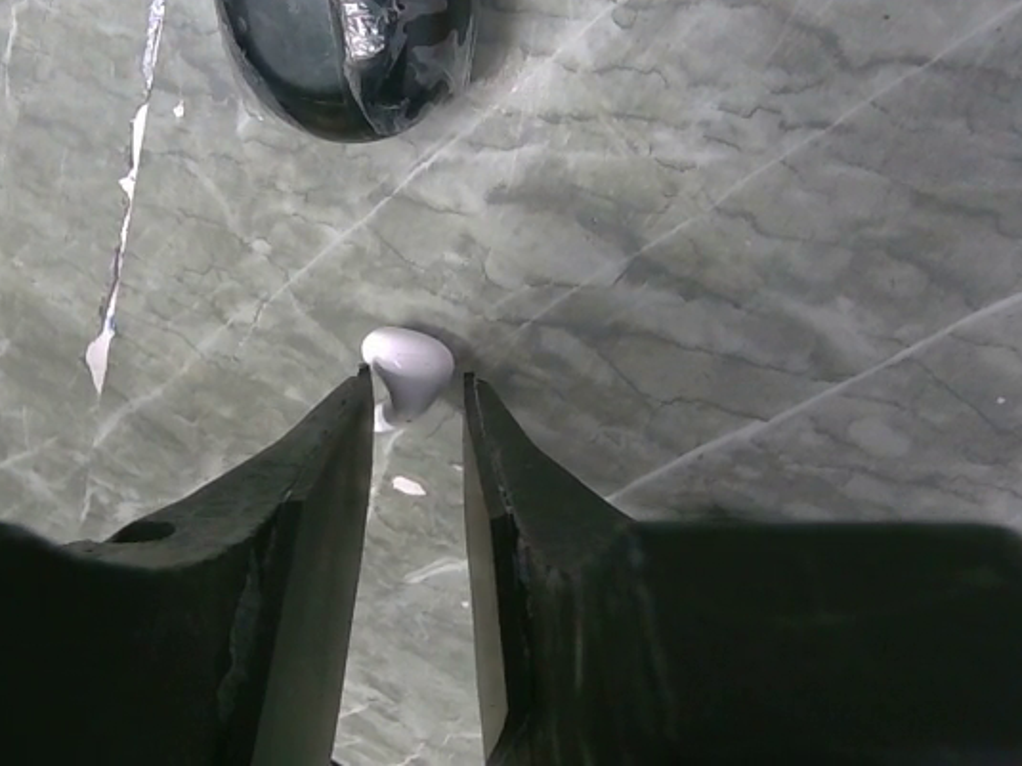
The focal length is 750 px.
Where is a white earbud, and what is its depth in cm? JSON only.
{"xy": [413, 363], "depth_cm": 15.3}
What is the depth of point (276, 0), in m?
0.11
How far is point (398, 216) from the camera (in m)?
0.14
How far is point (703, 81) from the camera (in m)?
0.12
